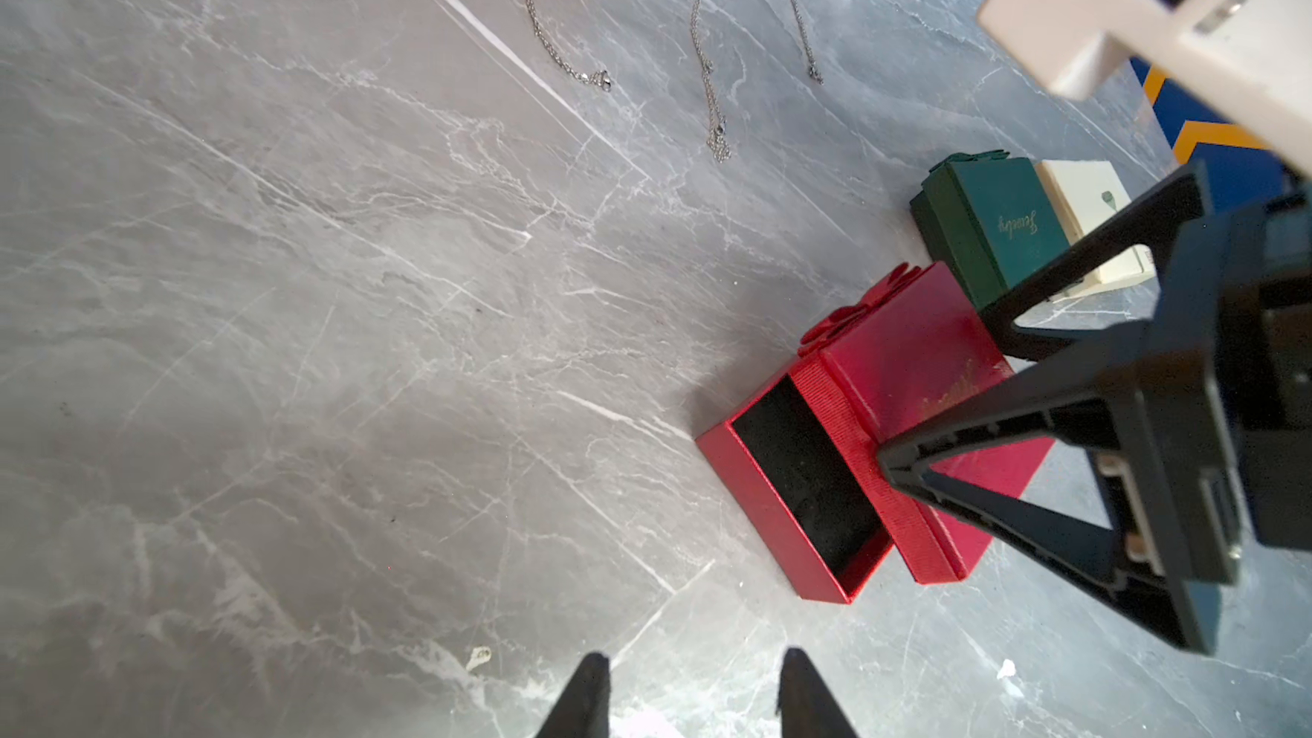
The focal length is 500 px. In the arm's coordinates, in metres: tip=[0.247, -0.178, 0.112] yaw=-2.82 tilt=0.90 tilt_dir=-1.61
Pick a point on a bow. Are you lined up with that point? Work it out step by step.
Bow: at (844, 316)
Going straight down, the gripper lands at: (587, 635)
Error right in the image ≈ 0.072 m
Error up in the image ≈ 0.102 m
Image right, in the arm's axes = (cos(yaw), sin(yaw)) = (cos(-2.82), sin(-2.82)) = (-0.949, -0.316)
Image up, in the arm's axes = (-sin(yaw), cos(yaw)) = (0.316, -0.949)
Move = error right · image right + error up · image up = 0.072 · (-0.949, -0.316) + 0.102 · (0.316, -0.949) = (-0.036, -0.120) m
New position = tip + move = (0.247, -0.178) + (-0.036, -0.120) = (0.211, -0.298) m
Distance to move = √((-0.036)² + (-0.120)²) = 0.125 m
Lined up (within 0.02 m)? 0.125 ≥ 0.02, so no
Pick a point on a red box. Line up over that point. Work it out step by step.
Red box: at (899, 354)
Going straight down, the gripper lands at: (587, 635)
Error right in the image ≈ 0.088 m
Error up in the image ≈ 0.088 m
Image right, in the arm's axes = (cos(yaw), sin(yaw)) = (cos(-2.82), sin(-2.82)) = (-0.949, -0.316)
Image up, in the arm's axes = (-sin(yaw), cos(yaw)) = (0.316, -0.949)
Move = error right · image right + error up · image up = 0.088 · (-0.949, -0.316) + 0.088 · (0.316, -0.949) = (-0.056, -0.111) m
New position = tip + move = (0.247, -0.178) + (-0.056, -0.111) = (0.191, -0.289) m
Distance to move = √((-0.056)² + (-0.111)²) = 0.124 m
Already lined up (within 0.02 m)? 0.124 ≥ 0.02, so no
